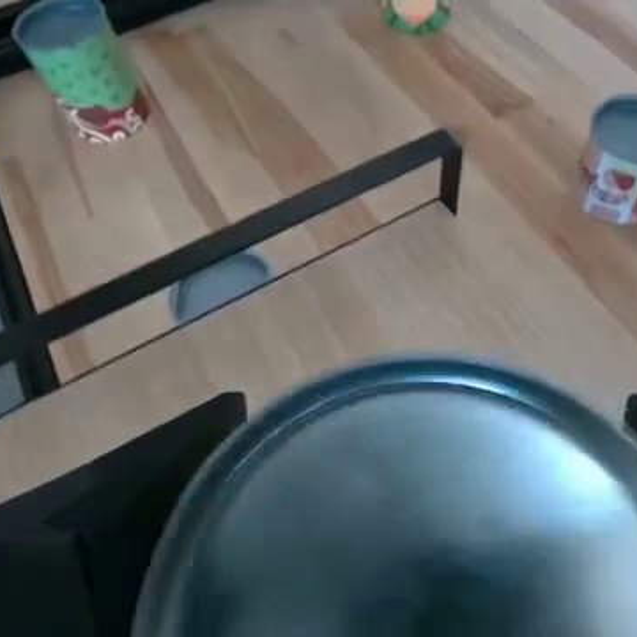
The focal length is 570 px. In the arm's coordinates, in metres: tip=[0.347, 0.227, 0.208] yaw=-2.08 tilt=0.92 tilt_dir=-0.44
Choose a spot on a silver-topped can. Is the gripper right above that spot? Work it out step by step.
Silver-topped can: pixel (420, 505)
Going straight down, the gripper lands at: (444, 580)
Error right in the picture ~ -0.003 m
Error up in the picture ~ -0.023 m, after correcting for the viewing angle (in raw pixels, the point is above the landing spot)
Picture right, in the arm's axes = (cos(yaw), sin(yaw)) = (cos(-2.08), sin(-2.08)) = (-0.487, -0.873)
Picture up, in the arm's axes = (-sin(yaw), cos(yaw)) = (0.873, -0.487)
Move = error right * picture right + error up * picture up = -0.003 * (-0.487, -0.873) + (-0.023) * (0.873, -0.487) = (-0.019, 0.014) m
New position = tip + move = (0.347, 0.227) + (-0.019, 0.014) = (0.328, 0.241) m
Distance to move = sqrt((-0.019)**2 + 0.014**2) = 0.024 m
Lined up (within 0.02 m)? 0.024 >= 0.02, so no
